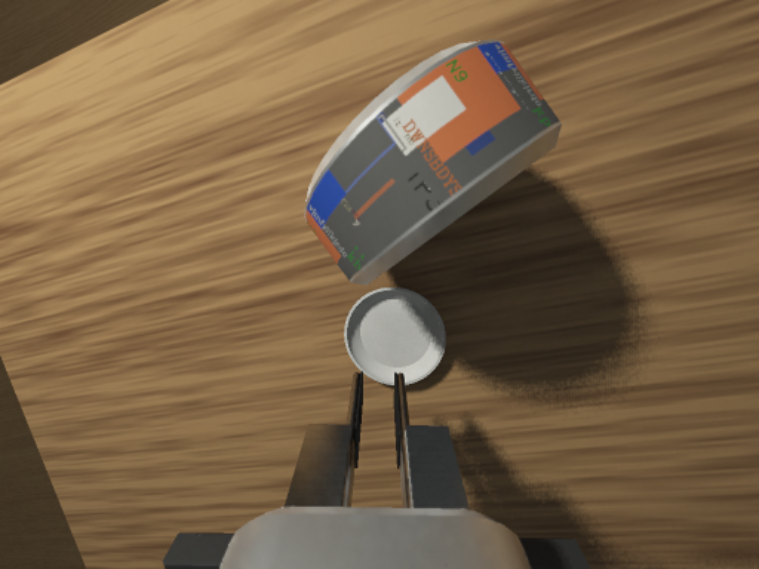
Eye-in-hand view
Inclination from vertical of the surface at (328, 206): 52 degrees
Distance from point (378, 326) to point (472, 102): 4.6 inches
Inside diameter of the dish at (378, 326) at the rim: 2.0 inches
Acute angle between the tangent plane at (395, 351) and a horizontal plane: 0 degrees
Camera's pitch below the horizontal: 76 degrees
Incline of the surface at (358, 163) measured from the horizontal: 15 degrees
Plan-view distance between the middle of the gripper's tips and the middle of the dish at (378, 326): 0.4 inches
